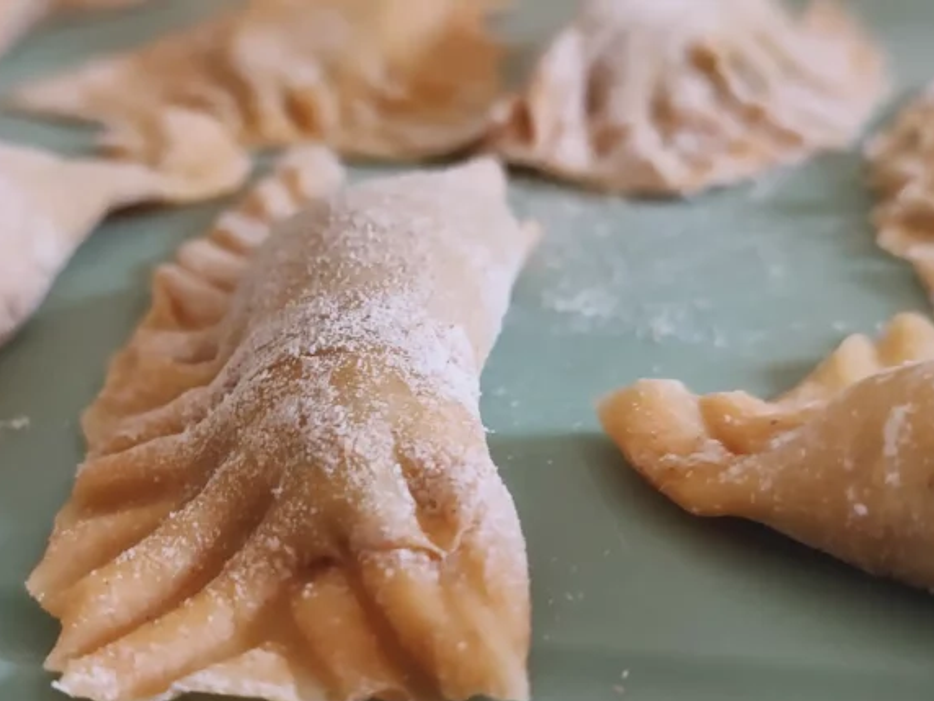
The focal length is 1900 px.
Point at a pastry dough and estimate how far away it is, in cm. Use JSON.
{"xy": [304, 459], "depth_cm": 20.7}
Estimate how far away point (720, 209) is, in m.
0.28
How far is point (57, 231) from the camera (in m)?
0.27
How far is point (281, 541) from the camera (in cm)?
20.5
